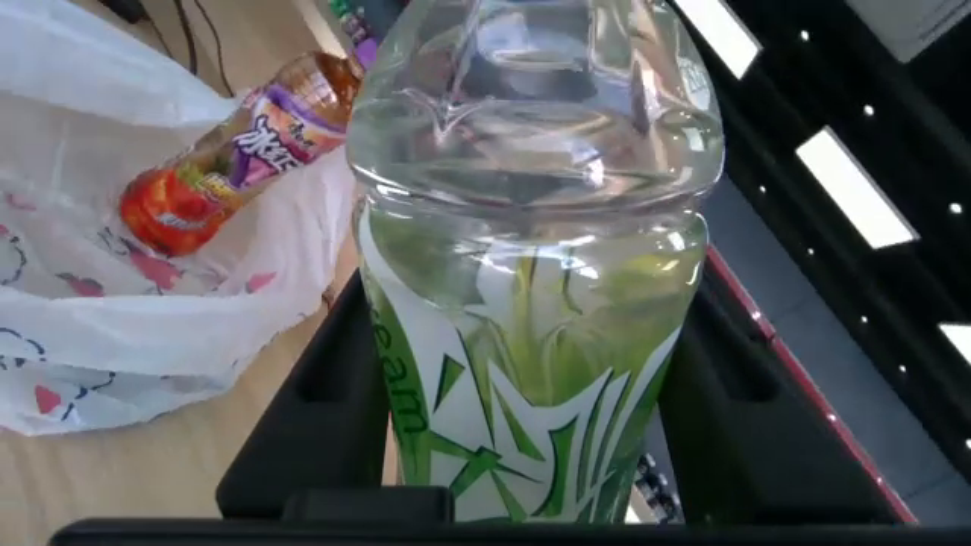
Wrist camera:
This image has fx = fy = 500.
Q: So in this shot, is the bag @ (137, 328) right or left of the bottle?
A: left
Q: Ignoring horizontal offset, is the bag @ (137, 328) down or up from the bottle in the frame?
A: down
